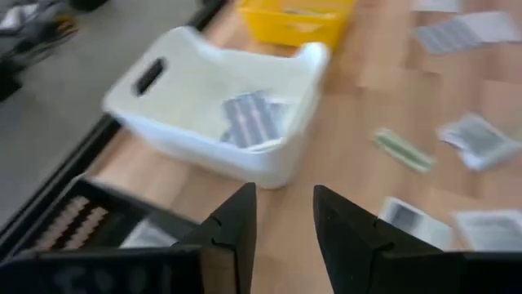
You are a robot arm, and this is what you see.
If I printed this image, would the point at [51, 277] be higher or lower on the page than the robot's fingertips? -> lower
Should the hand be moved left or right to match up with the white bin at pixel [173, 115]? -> left
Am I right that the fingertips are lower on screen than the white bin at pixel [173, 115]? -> yes
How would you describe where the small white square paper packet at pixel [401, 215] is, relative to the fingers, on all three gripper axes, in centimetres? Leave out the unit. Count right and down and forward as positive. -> 11.0, 7.6, 9.9
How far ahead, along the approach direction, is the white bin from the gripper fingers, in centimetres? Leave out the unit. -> 23.4
